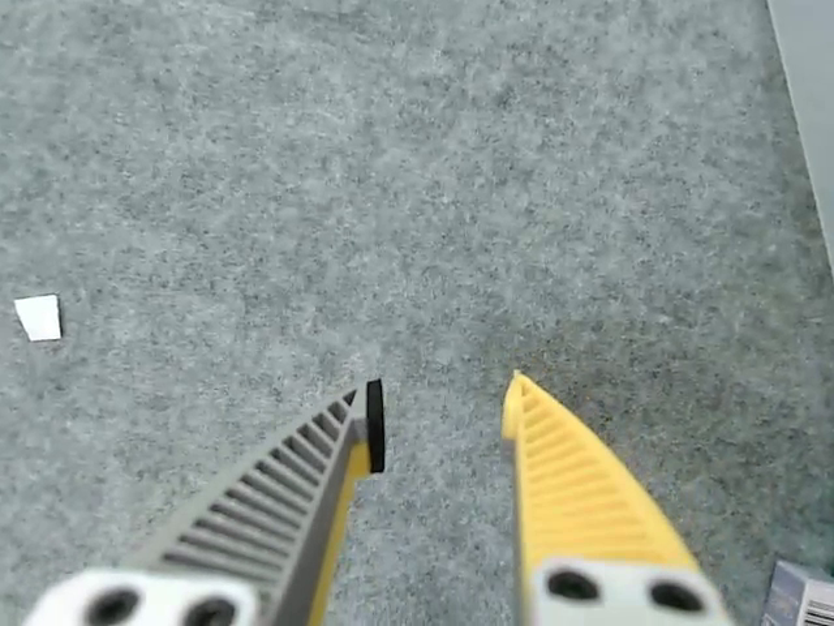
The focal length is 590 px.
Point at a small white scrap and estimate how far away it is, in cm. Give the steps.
Position in the image: (38, 317)
Opposite edges: (36, 296), (40, 340)
Size in the image = sqrt((40 - 36)^2 + (340 - 296)^2) = 44 px
Actual size: about 1.4 cm
Distance from the camera = focal length * actual size / size in the image = 590 * 1.4 / 44 = 18.8 cm
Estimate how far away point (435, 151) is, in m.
0.19
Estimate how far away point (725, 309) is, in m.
0.19
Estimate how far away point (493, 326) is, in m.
0.19
